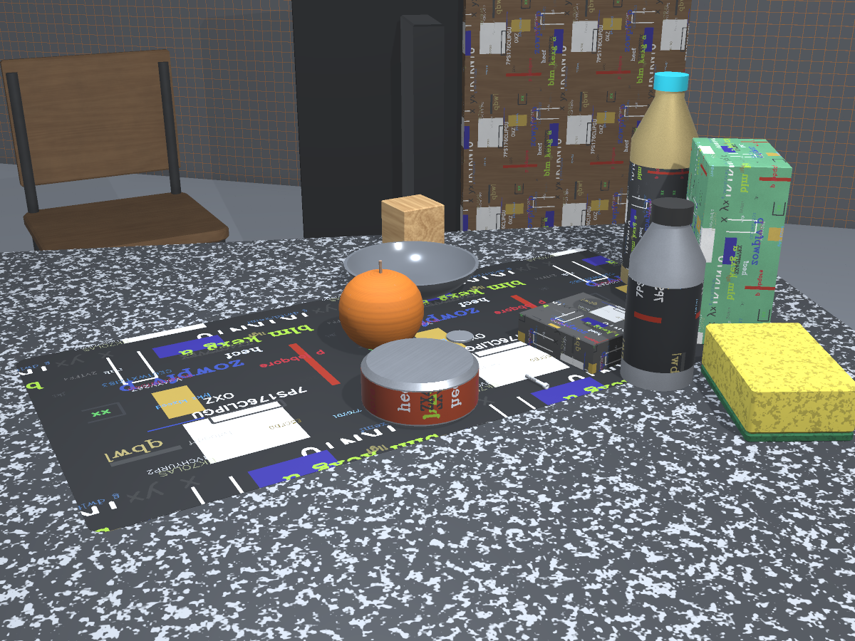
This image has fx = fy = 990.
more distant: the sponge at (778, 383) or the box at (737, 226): The box.
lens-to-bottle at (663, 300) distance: 28.0 in.
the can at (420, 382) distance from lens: 26.5 in.
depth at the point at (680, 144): 34.6 in.
